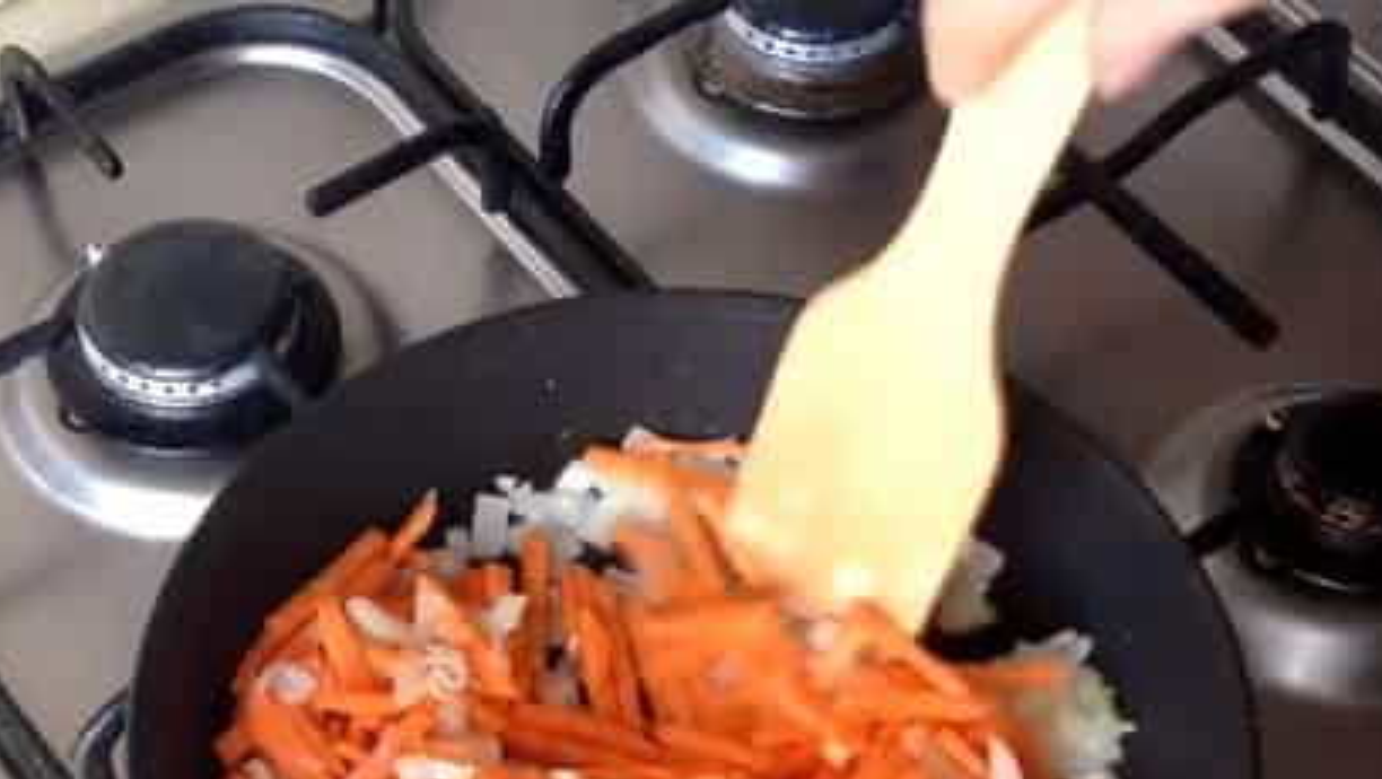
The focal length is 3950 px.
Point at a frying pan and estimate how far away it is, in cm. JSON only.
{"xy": [1061, 577], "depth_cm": 106.3}
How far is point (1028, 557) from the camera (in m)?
1.071
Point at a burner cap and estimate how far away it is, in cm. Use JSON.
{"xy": [194, 337], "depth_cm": 110.6}
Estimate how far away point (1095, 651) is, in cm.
105.3
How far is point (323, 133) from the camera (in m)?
1.219
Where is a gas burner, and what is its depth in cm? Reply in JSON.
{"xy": [1353, 543], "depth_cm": 107.2}
